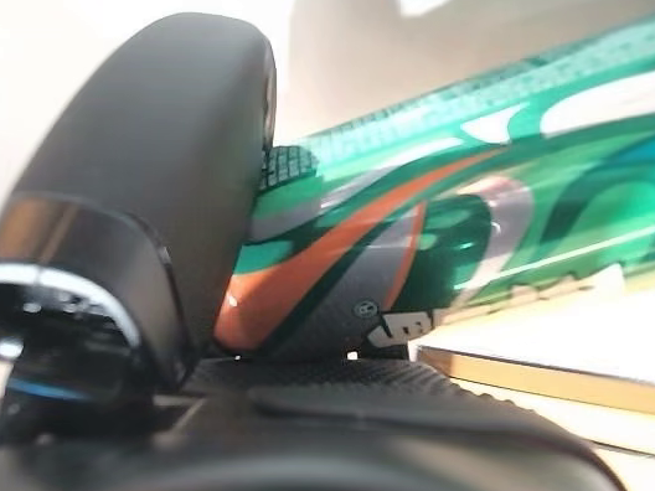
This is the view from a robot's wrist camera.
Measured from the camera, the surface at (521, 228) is 8 centimetres away.
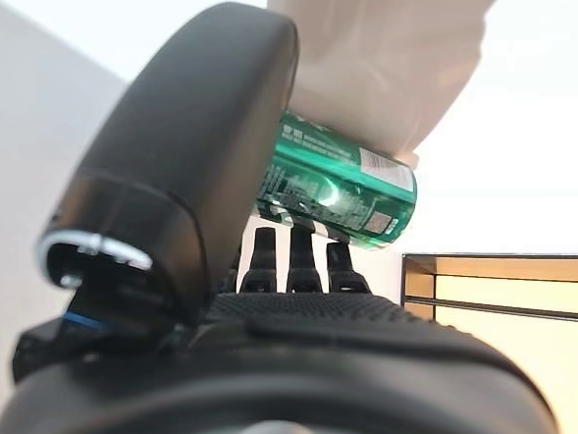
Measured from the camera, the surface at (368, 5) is 12 centimetres away.
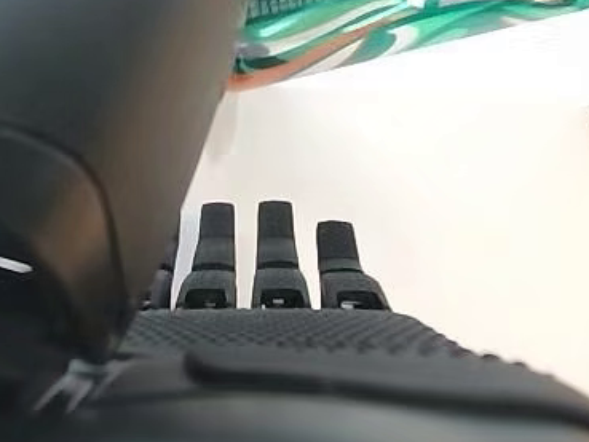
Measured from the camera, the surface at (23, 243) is 4 centimetres away.
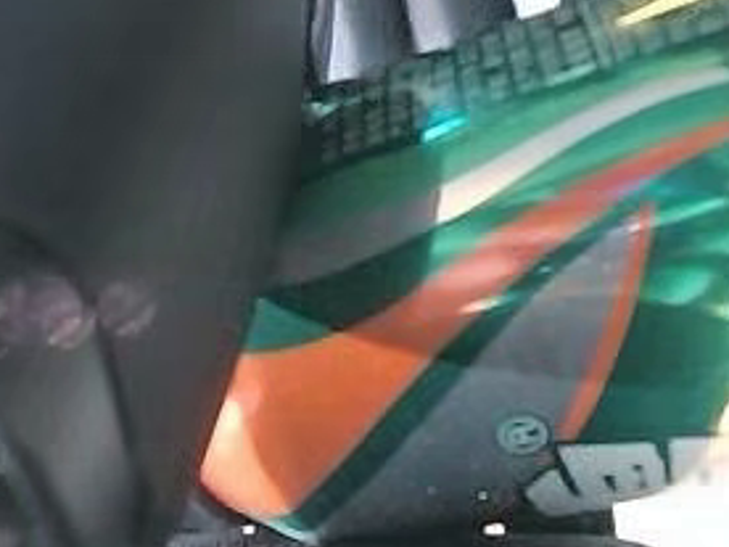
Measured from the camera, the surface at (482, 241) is 8 centimetres away.
